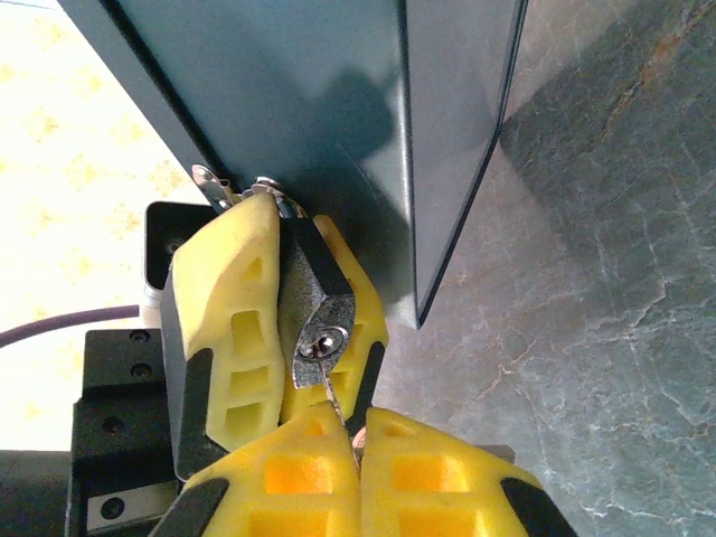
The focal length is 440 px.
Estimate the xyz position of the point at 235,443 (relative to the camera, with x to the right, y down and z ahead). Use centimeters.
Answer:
(-3.3, 4.6, 11.1)

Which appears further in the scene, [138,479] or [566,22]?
[566,22]

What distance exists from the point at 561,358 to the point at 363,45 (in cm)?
15.7

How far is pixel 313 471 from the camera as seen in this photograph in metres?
0.072

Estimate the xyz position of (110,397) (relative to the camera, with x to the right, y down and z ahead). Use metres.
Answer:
(-0.081, 0.042, 0.138)

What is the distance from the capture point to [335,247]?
0.111 meters

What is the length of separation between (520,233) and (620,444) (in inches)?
3.96

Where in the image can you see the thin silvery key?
[337,407]

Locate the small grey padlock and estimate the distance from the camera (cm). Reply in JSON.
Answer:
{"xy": [319, 314], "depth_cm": 9.2}

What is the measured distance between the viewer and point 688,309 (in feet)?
0.416

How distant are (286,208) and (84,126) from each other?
0.716 m

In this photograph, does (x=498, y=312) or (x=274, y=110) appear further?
(x=498, y=312)

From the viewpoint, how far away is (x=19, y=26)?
2.136ft

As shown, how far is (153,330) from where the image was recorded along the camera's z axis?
0.159m

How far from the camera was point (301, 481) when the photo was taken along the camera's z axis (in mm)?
73

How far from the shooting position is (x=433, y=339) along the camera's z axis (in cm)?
31.7

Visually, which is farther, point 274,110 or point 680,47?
point 680,47

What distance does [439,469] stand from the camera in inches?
2.82

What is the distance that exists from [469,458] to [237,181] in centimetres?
9.9
